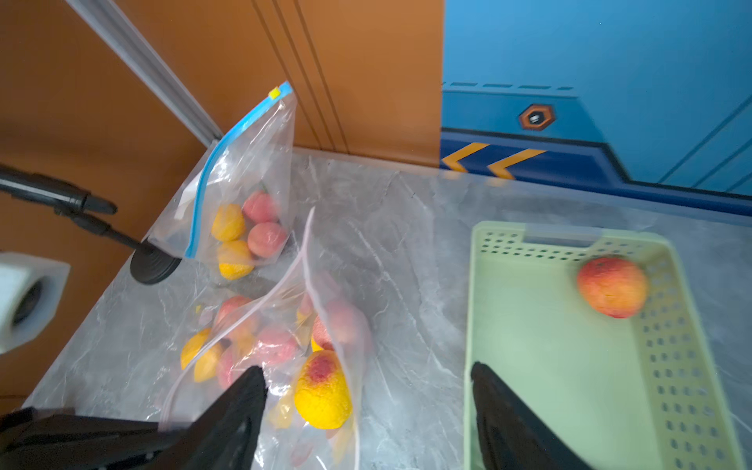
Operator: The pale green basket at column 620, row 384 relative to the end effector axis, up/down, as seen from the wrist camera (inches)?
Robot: For the arm to point straight at the pale green basket, its up/down shift in the gripper's own frame is 8.0 in down.
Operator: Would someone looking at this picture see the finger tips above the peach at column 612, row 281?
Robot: No.
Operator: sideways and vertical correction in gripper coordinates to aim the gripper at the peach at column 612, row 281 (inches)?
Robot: In the end effector's frame, pointing the fingers straight at the peach at column 612, row 281 calls for a shift of 11.2 in right and 3.9 in down.
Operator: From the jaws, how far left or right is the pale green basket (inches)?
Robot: The left/right displacement of the pale green basket relative to the tool tip is 11.6 in right.
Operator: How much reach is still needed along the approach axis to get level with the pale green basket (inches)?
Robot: The pale green basket lies ahead of the gripper tips, along the gripper axis, by 5.6 in.
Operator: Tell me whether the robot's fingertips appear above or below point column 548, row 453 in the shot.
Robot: In the shot, the robot's fingertips are above point column 548, row 453.
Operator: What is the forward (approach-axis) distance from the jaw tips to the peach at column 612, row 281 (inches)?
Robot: Measured along the approach axis, the fingertips are short of the peach at column 612, row 281 by 7.5 in.
